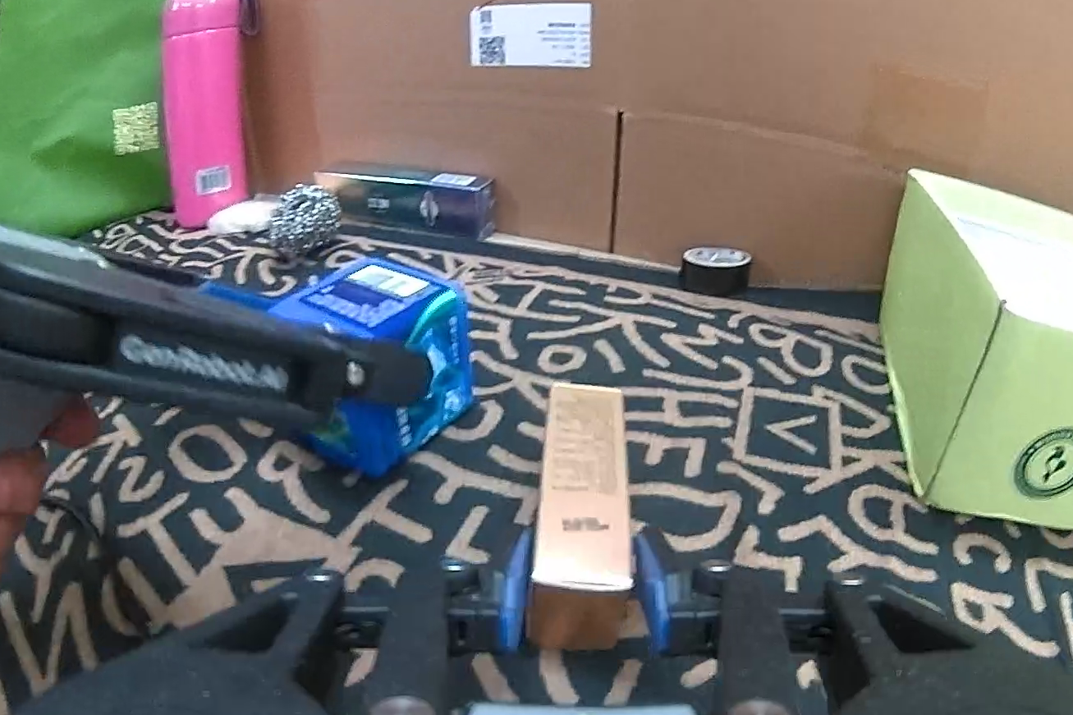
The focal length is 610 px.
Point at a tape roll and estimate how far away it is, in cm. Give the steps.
Position in the image: (712, 271)
Edge pixels: (681, 265), (749, 275)
Size in the image = √((749 − 681)² + (275 − 265)²) = 69 px
Physical size ≈ 4.1 cm
Depth = focal length × physical size / size in the image = 610 × 4.1 / 69 = 36.2 cm
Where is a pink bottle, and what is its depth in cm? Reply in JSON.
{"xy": [206, 15], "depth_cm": 32.5}
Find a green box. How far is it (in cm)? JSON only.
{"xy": [1045, 341], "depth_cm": 15.0}
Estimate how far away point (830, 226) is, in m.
0.33
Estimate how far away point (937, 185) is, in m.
0.27
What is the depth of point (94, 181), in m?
0.38
